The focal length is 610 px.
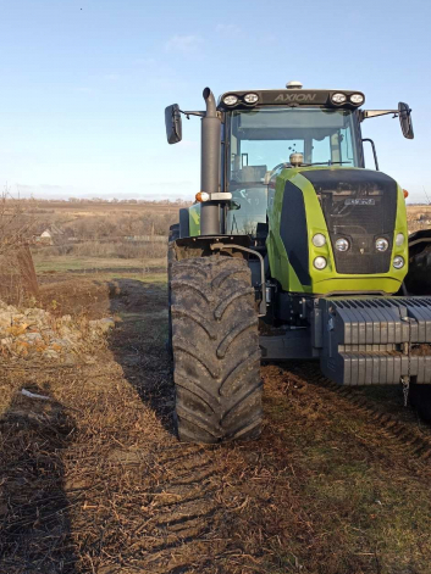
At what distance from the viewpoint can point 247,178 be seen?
6.00m

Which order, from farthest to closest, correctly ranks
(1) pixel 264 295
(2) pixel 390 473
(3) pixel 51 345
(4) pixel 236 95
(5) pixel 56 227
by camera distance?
1. (5) pixel 56 227
2. (3) pixel 51 345
3. (4) pixel 236 95
4. (1) pixel 264 295
5. (2) pixel 390 473

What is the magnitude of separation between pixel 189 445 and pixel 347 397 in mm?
1944

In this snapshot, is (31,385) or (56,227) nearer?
(31,385)

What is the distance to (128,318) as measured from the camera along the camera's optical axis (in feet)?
32.5

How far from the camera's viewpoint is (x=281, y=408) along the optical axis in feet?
17.4

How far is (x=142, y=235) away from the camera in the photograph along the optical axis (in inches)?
1201

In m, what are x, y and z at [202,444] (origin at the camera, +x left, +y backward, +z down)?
(0.09, -4.22, 1.08)

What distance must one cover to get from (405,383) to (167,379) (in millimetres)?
2915

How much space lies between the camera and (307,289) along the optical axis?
4540mm

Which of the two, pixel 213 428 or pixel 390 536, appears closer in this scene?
pixel 390 536

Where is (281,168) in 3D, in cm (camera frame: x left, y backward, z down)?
(-63, -583, -114)

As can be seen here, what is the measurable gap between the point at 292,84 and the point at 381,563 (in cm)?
441

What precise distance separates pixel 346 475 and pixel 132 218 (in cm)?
3486

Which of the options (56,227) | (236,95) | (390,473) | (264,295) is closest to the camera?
(390,473)

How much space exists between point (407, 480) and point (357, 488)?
35cm

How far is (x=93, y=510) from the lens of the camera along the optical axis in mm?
3372

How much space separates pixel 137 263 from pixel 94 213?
33327mm

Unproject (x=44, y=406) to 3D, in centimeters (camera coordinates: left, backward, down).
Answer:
(146, -526, 102)

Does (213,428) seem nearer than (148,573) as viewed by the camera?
No

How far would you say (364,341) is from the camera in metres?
3.78

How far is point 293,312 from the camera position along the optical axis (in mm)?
4764

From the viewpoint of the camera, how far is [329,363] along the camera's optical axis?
4.07 metres
